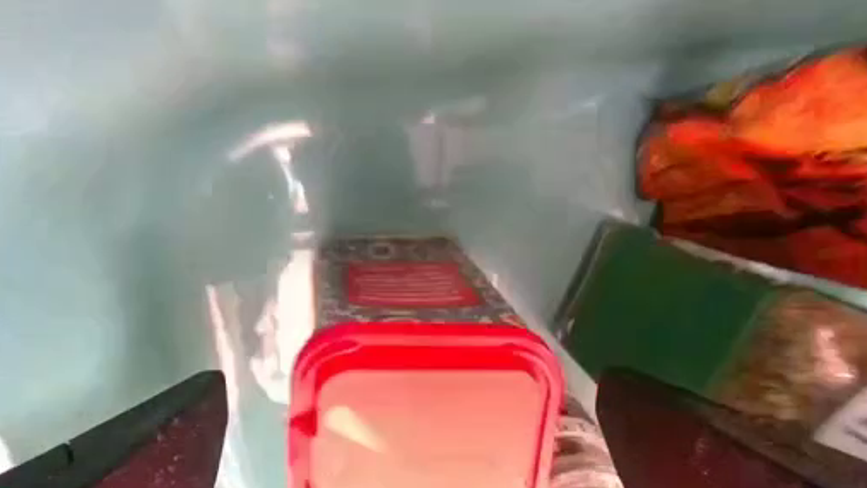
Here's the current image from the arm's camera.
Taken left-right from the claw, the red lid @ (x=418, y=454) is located 0.3 centimetres to the left.
